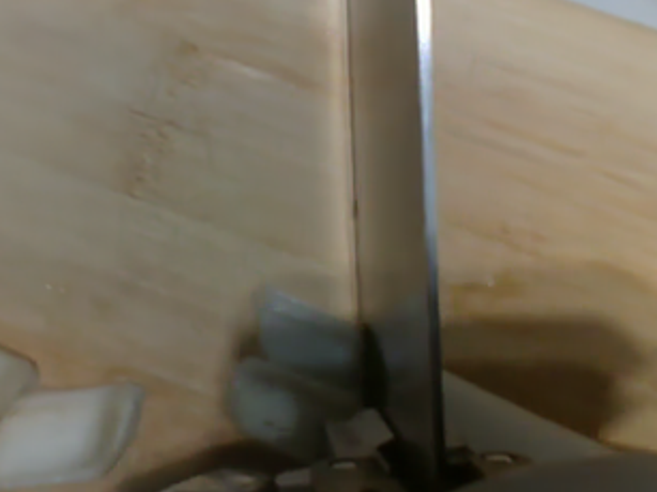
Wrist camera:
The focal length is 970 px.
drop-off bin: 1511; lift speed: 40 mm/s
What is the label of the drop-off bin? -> The drop-off bin is labelled 1511.
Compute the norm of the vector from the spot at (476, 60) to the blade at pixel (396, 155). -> Approx. 3.0 in
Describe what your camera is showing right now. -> You're looking down at a light wooden surface with a long metal blade standing out across it. Pale, whitish pieces that look like cut vegetable lie near the bottom, some beside the blade and some off to the left. Dark shadows fall on the wood, and the lower edge is crowded with blurry grey shapes.
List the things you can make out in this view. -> A light wooden surface, a metal blade, several pale cut pieces and some blurry grey parts along the bottom edge.
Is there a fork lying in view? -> No, there's no fork in view.
